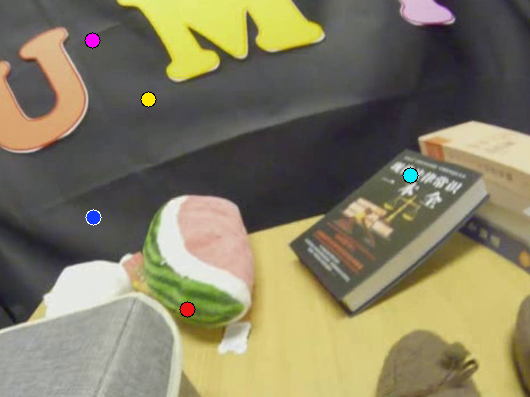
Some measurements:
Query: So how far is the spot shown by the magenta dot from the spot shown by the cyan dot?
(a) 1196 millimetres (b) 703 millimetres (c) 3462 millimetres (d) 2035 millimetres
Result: b
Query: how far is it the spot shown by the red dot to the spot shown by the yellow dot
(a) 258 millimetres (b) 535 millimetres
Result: b
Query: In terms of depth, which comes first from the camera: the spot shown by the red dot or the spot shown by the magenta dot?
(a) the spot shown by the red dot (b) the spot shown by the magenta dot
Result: a
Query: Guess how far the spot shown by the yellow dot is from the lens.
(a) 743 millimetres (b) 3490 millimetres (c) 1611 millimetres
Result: a
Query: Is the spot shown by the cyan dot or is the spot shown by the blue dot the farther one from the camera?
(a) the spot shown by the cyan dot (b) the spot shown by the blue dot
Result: b
